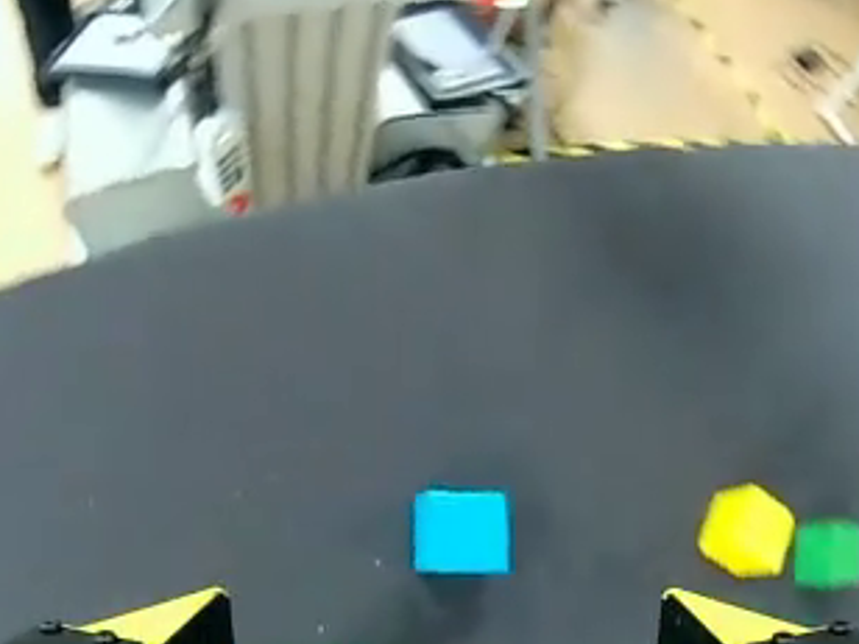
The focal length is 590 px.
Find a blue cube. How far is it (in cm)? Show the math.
Pixel: (458, 525)
Edges: (414, 532), (508, 532)
Apparent size = 508 - 414 = 94 px
Physical size ≈ 3.4 cm
Depth = focal length · physical size / apparent size = 590 · 3.4 / 94 = 21.3 cm
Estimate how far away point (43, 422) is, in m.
0.206
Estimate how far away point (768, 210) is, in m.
0.347
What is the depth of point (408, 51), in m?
0.810
